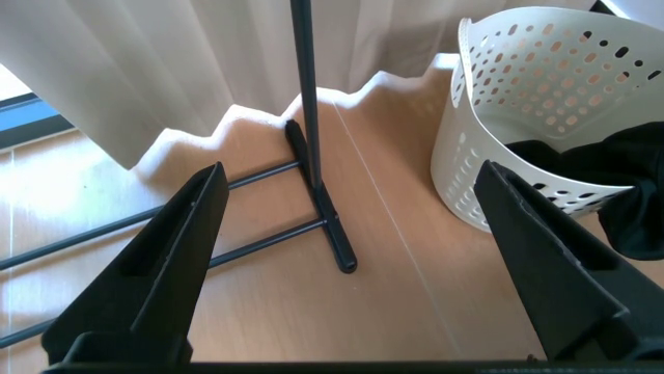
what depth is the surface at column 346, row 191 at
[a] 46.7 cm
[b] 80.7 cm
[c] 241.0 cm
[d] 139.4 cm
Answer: b
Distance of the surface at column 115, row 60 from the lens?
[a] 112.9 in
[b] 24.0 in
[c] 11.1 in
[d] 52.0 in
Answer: b
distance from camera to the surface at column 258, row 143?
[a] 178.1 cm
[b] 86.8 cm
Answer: b
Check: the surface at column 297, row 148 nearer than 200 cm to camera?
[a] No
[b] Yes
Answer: b
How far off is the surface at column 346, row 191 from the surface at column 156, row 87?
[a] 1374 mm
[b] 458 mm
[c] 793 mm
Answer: b
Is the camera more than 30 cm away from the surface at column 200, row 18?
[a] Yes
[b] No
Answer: a
